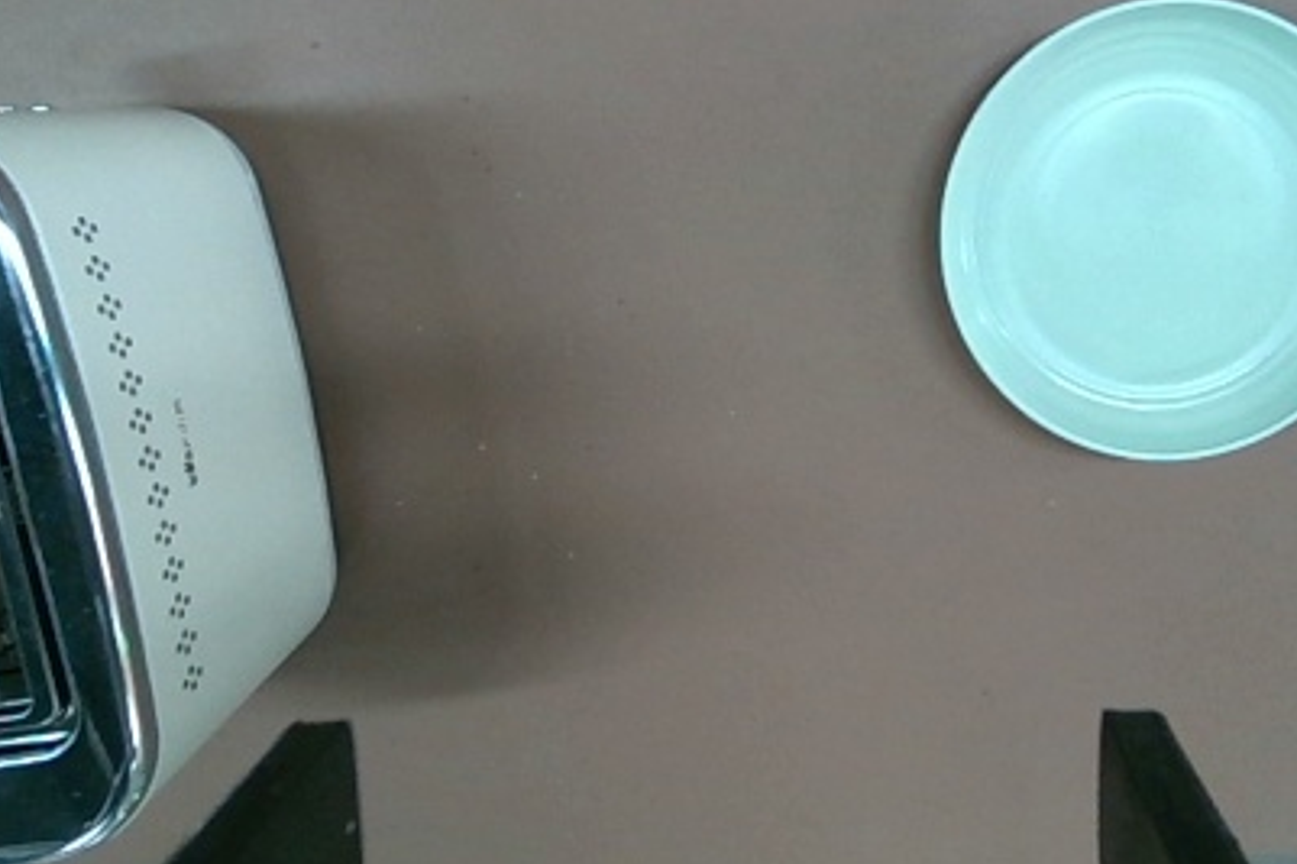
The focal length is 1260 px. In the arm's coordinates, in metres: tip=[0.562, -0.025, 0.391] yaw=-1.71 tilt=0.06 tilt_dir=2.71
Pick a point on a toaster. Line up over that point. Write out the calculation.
Toaster: pixel (53, 516)
Spot straight below the gripper: (809, 275)
Offset right in the picture ≈ -0.235 m
Offset up in the picture ≈ -0.045 m
Picture right, in the arm's axes = (cos(yaw), sin(yaw)) = (cos(-1.71), sin(-1.71)) = (-0.139, -0.990)
Picture up, in the arm's axes = (-sin(yaw), cos(yaw)) = (0.990, -0.139)
Move = offset right × picture right + offset up × picture up = -0.235 × (-0.139, -0.990) + (-0.045) × (0.990, -0.139) = (-0.012, 0.239) m
Target = tip + move = (0.562, -0.025) + (-0.012, 0.239) = (0.550, 0.214) m
Length of the move = √((-0.012)² + 0.239²) = 0.239 m
Lined up already (within 0.02 m)? 0.239 ≥ 0.02, so no
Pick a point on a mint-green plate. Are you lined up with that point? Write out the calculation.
Mint-green plate: pixel (1175, 221)
Spot straight below the gripper: (809, 275)
Offset right in the picture ≈ 0.162 m
Offset up in the picture ≈ 0.022 m
Picture right, in the arm's axes = (cos(yaw), sin(yaw)) = (cos(-1.71), sin(-1.71)) = (-0.139, -0.990)
Picture up, in the arm's axes = (-sin(yaw), cos(yaw)) = (0.990, -0.139)
Move = offset right × picture right + offset up × picture up = 0.162 × (-0.139, -0.990) + 0.022 × (0.990, -0.139) = (-0.001, -0.163) m
Target = tip + move = (0.562, -0.025) + (-0.001, -0.163) = (0.561, -0.188) m
Length of the move = √((-0.001)² + (-0.163)²) = 0.163 m
Lined up (within 0.02 m)? 0.163 ≥ 0.02, so no
